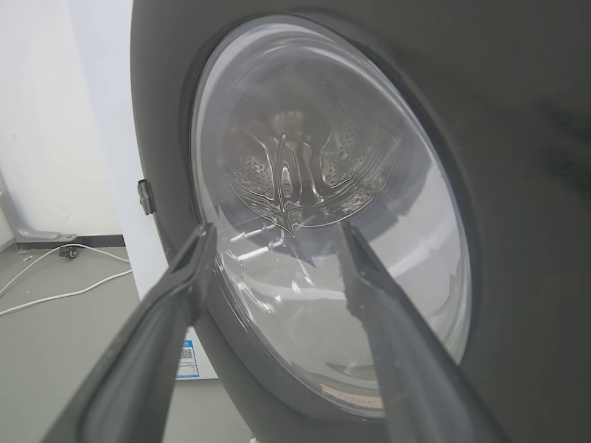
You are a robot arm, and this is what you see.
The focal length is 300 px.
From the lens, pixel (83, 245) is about 1.094m away.
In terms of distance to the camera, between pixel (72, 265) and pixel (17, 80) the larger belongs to pixel (72, 265).
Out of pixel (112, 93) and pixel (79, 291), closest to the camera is pixel (112, 93).
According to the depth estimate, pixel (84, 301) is 0.866m from the camera.
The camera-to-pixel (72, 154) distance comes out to 0.934m.
